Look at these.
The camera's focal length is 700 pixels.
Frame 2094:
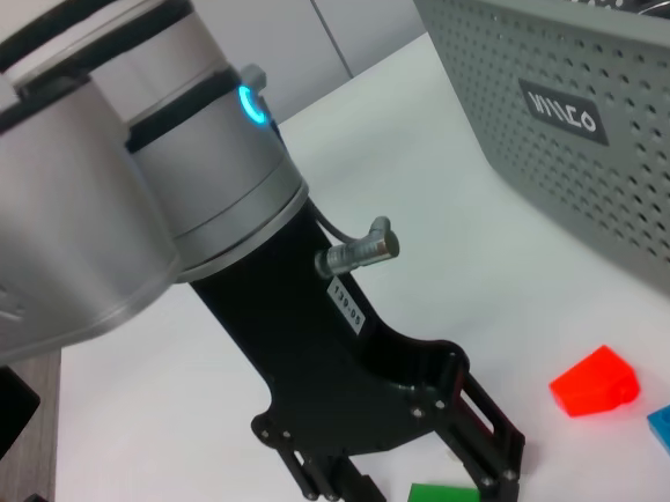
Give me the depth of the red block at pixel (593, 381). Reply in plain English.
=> Around 11.7 in.
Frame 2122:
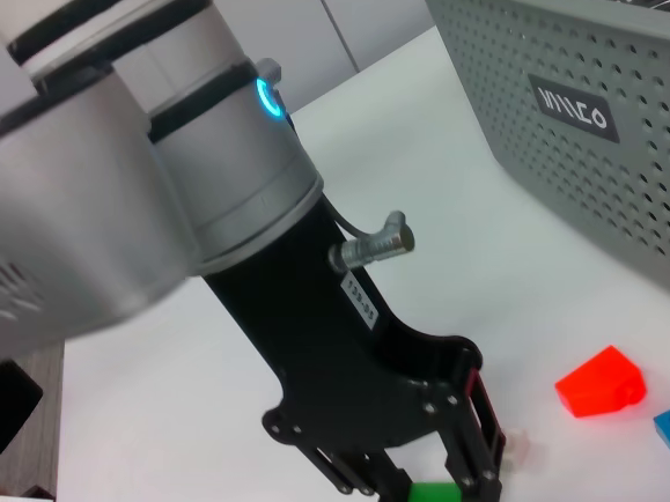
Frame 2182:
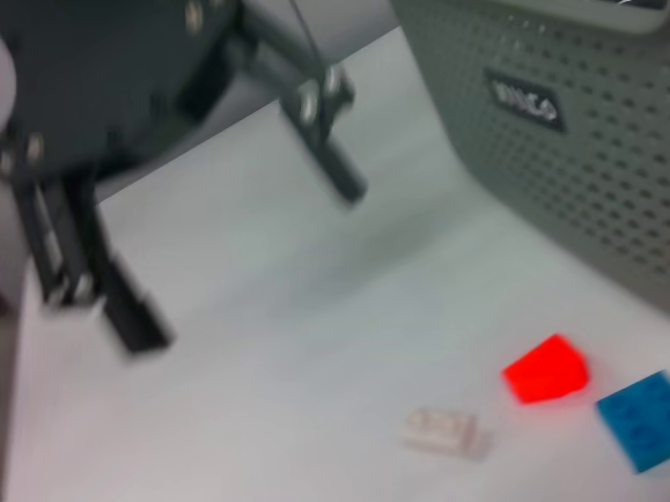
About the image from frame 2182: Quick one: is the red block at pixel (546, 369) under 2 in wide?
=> yes
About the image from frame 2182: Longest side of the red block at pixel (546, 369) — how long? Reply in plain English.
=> I'd put the red block at pixel (546, 369) at 1.3 in.
